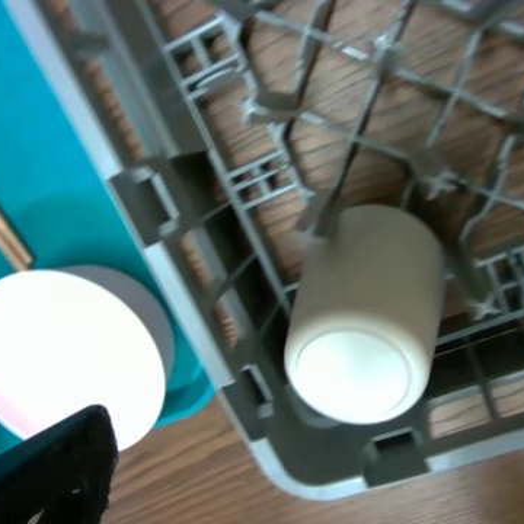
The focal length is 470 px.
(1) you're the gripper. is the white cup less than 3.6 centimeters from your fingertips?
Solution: no
